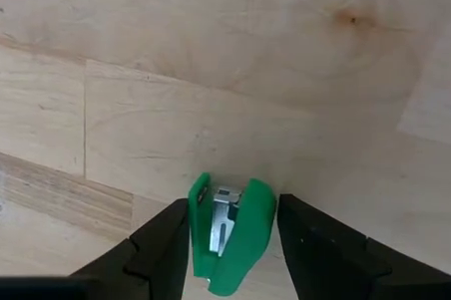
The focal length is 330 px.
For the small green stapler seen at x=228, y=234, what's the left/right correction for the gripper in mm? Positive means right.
-3
